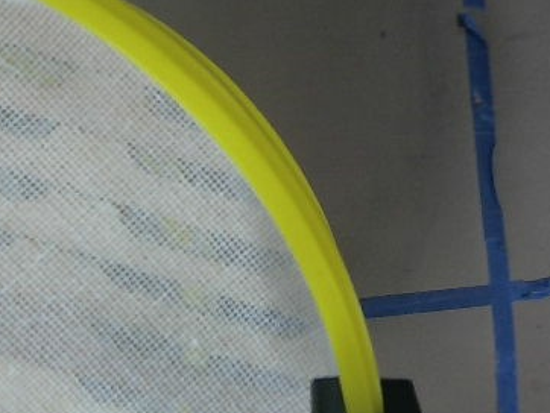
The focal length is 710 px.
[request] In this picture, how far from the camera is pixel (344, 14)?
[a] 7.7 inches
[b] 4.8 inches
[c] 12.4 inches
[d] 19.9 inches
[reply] [c] 12.4 inches
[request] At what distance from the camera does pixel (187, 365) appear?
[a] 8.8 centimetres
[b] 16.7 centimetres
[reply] [b] 16.7 centimetres
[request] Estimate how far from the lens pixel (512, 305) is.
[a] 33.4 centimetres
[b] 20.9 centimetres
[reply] [a] 33.4 centimetres
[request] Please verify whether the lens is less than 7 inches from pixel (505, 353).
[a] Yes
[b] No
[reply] [b] No
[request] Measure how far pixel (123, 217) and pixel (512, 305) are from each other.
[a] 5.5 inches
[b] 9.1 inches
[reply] [b] 9.1 inches
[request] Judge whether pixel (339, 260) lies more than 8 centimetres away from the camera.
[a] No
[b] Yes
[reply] [b] Yes
